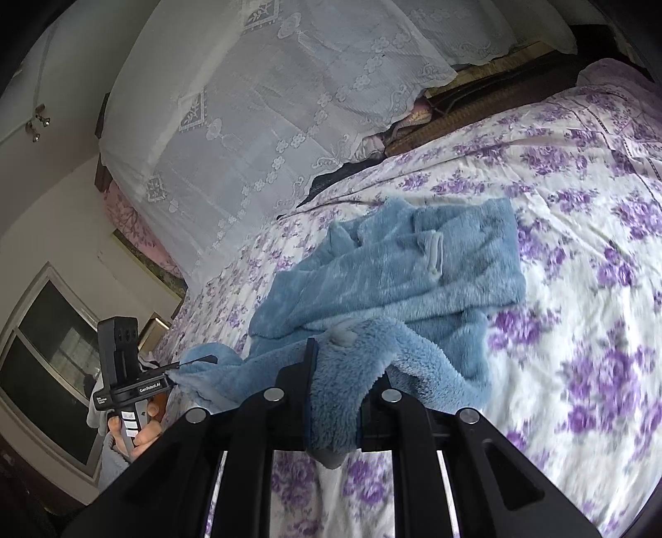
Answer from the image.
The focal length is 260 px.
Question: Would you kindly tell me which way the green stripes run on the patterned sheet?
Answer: There are no green stripes; it has purple flowers.

Question: Work out how much farther pixel <415, 224> lies from the camera than the garment at pixel <393, 273> does. (in inches) No need to be exact.
Answer: 2 in.

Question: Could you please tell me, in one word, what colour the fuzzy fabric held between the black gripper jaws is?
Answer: Blue

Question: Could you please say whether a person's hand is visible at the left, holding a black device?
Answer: Yes, a hand is visible.

Question: Based on this photo, what's the distance between the garment at pixel <393, 273> and pixel <415, 224> (inches)? No need to be exact.
Answer: 4 in.

Question: distance camera pixel <159, 152>
(in inches) No need to be exact.
Answer: 31 in.

Question: Less than 20 in from the camera: is that where pixel <354, 164> is? Yes or no?
Answer: No.

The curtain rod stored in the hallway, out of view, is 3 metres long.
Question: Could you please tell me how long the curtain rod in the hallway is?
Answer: 3 metres

